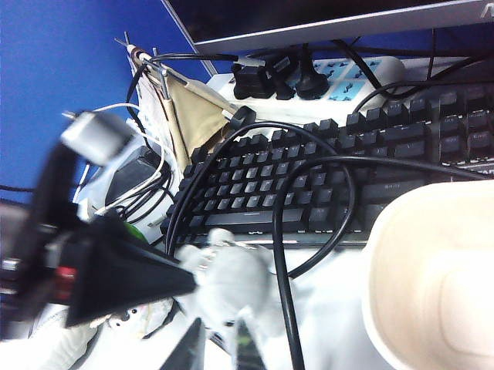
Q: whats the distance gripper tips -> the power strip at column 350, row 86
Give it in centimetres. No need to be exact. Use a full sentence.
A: The distance from the fingertips to the power strip at column 350, row 86 is 37 centimetres.
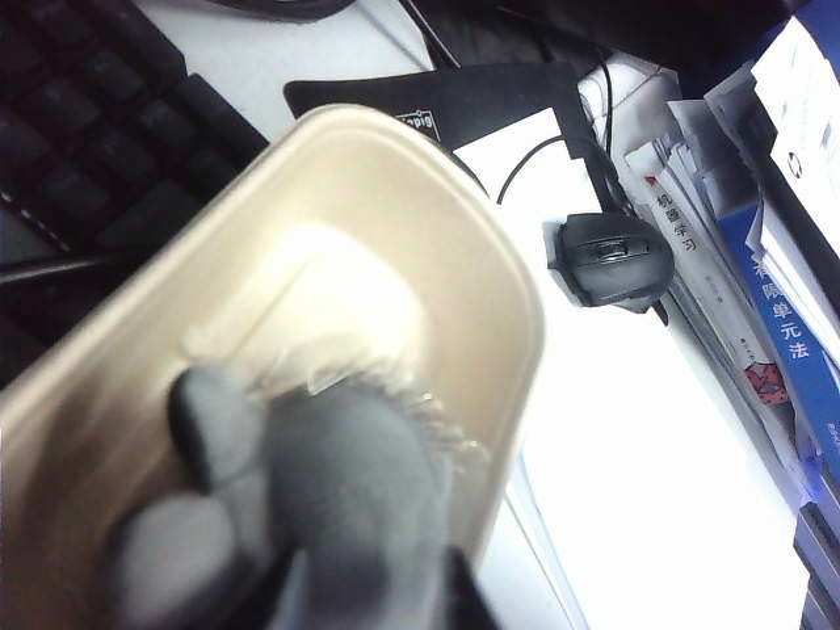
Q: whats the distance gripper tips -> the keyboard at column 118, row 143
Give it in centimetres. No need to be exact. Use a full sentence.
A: The distance from the fingertips to the keyboard at column 118, row 143 is 14 centimetres.
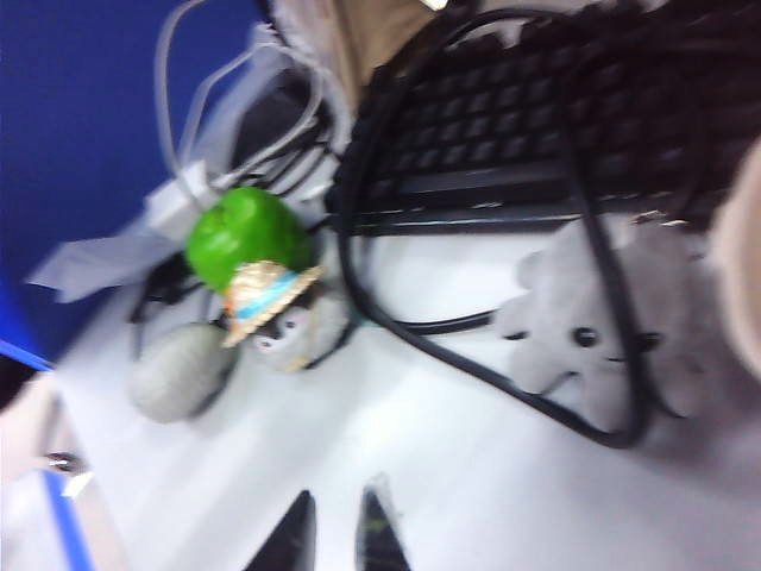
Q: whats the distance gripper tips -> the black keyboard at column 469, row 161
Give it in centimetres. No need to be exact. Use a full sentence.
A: The distance from the fingertips to the black keyboard at column 469, row 161 is 25 centimetres.
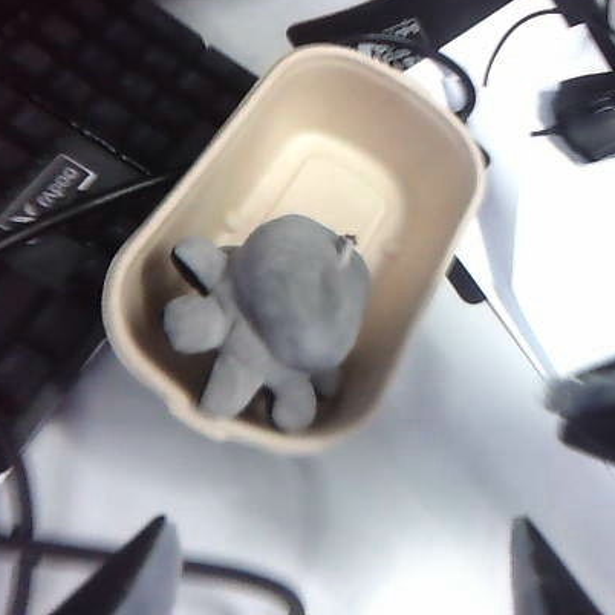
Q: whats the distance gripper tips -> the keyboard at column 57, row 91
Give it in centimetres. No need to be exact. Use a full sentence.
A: The distance from the fingertips to the keyboard at column 57, row 91 is 27 centimetres.
